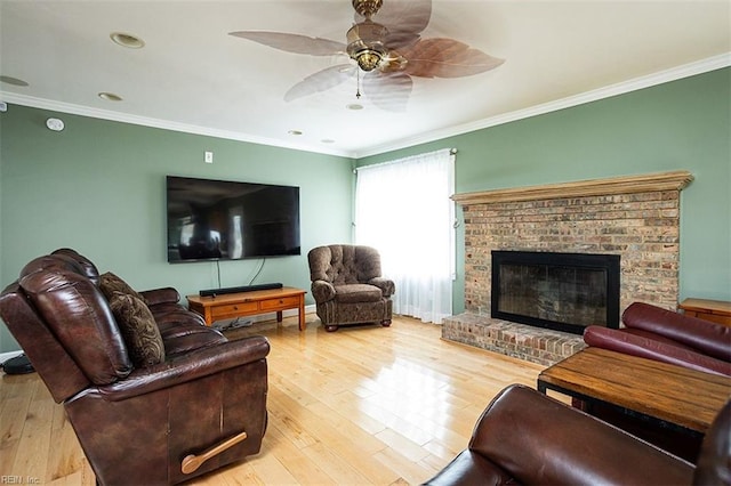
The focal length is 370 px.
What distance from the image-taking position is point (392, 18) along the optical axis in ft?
6.78

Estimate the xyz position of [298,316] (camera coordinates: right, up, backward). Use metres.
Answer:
(-0.88, -0.97, -4.80)

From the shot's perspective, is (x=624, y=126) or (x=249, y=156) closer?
(x=624, y=126)

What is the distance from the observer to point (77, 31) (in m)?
2.30

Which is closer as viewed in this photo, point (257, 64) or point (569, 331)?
point (257, 64)

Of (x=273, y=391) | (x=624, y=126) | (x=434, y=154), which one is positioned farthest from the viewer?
(x=434, y=154)

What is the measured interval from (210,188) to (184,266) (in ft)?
3.17

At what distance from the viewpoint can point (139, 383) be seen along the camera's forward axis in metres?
1.54

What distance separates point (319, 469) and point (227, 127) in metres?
3.87

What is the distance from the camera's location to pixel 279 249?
4930 millimetres

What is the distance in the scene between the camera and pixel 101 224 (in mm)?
3791

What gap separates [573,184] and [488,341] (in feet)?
5.49

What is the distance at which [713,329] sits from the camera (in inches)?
76.3

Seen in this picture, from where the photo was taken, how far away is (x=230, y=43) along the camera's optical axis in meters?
2.45

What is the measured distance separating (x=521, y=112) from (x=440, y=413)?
3107mm

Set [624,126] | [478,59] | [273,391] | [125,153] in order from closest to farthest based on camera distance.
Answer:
1. [478,59]
2. [273,391]
3. [624,126]
4. [125,153]

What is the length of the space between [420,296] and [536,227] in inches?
69.2

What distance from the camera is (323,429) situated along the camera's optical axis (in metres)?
2.20

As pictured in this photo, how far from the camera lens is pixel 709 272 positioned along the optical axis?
9.22 feet

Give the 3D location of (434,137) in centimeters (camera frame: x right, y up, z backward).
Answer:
(90, 137, -475)

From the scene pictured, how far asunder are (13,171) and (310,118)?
279 centimetres

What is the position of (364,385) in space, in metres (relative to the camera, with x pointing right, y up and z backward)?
(0.00, -1.10, -2.83)

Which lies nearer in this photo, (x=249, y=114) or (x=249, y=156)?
(x=249, y=114)
